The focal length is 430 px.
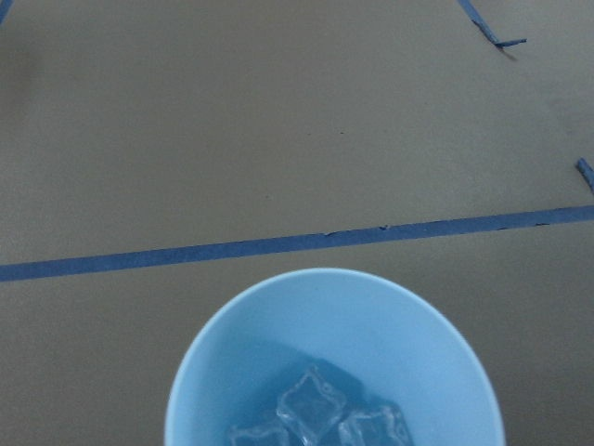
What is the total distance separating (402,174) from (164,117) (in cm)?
15.9

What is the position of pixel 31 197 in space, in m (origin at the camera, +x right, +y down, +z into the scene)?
(-0.151, -0.016, 0.245)

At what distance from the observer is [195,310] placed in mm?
206

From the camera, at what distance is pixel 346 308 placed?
0.532 feet

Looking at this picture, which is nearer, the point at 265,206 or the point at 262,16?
the point at 265,206

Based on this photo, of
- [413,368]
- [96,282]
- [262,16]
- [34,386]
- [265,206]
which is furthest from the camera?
[262,16]

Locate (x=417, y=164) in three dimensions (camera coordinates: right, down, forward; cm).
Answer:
(7.3, -3.7, 26.5)

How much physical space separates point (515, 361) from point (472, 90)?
198 mm

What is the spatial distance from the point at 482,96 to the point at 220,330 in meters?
0.255

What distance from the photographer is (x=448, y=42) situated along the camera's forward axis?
34.6 centimetres

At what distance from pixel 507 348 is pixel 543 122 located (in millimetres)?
172

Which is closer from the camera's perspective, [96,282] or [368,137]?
[96,282]

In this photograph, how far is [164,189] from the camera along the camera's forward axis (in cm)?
25.0

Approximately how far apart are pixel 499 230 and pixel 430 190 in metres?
0.044

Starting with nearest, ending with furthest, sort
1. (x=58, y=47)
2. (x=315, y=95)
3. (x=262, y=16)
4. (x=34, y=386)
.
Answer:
(x=34, y=386) < (x=315, y=95) < (x=58, y=47) < (x=262, y=16)

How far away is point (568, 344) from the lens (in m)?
0.199

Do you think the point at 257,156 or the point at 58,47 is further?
the point at 58,47

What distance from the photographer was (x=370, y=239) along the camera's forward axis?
232 millimetres

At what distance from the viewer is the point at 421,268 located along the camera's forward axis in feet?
0.726

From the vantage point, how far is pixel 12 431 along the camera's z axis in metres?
0.173

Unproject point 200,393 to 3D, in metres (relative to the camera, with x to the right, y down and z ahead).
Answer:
(-0.033, 0.058, 0.149)

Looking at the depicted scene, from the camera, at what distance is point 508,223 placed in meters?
0.239

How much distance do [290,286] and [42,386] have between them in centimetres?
12.0
